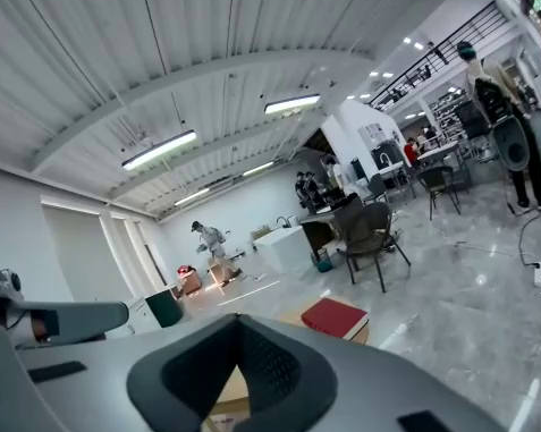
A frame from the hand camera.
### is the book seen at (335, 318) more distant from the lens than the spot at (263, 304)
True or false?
false

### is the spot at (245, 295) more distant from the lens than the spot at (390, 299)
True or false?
true

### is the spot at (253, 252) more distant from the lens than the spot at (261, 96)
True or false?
true

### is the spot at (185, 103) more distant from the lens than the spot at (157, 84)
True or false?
true

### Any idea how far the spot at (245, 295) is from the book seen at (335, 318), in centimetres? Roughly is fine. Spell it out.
two hundred twenty-two centimetres

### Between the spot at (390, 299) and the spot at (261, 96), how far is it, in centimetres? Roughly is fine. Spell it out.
three hundred thirty-eight centimetres

